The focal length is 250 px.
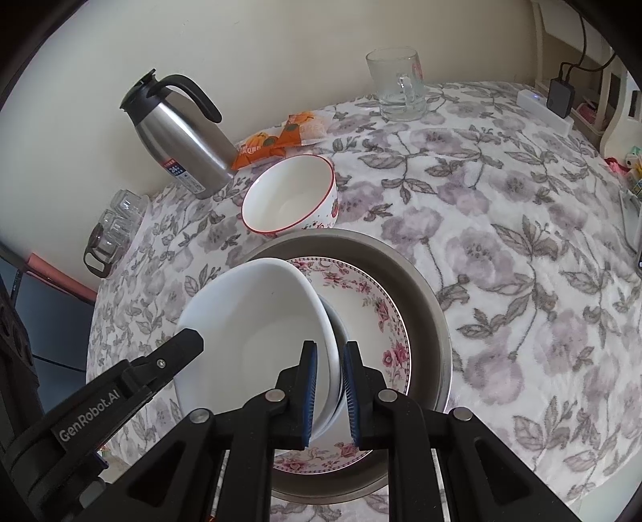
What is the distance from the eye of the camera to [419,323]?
0.163 metres

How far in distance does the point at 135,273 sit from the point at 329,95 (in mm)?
588

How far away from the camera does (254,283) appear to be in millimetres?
143

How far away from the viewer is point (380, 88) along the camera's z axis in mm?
291

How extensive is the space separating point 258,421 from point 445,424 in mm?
60

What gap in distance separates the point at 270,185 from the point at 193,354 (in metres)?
0.237

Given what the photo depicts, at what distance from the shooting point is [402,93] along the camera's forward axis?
0.274 meters

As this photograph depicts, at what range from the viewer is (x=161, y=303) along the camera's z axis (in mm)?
362

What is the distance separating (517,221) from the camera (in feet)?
0.680

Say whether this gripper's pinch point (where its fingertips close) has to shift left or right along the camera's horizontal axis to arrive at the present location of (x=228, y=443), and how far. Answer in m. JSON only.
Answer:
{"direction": "left", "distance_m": 0.032}

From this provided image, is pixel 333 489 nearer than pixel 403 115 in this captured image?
Yes

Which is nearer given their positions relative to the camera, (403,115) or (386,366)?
(386,366)

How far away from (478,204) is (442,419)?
0.830 feet

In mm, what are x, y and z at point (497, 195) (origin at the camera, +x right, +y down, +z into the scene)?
(201, -102, 224)

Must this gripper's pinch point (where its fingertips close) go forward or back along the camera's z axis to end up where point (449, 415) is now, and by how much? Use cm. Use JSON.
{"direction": "back", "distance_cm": 6.3}

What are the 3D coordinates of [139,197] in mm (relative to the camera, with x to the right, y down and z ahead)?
(-524, -243, 519)

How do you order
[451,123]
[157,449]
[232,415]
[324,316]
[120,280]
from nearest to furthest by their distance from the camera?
[157,449] < [232,415] < [324,316] < [451,123] < [120,280]

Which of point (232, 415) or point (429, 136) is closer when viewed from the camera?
point (232, 415)

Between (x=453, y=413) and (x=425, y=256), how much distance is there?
194mm

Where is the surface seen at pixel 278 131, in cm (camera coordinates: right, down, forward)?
(-8.4, -26.9, 37.2)

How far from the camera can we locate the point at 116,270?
1.598 feet

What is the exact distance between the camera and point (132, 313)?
0.393m

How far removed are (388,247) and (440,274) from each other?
0.246 feet

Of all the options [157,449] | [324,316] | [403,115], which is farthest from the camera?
[403,115]

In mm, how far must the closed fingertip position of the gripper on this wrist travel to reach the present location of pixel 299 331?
36

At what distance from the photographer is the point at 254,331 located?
0.550 ft

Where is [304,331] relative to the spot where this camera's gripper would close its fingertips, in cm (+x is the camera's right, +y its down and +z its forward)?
(-1.5, -0.6, 2.9)
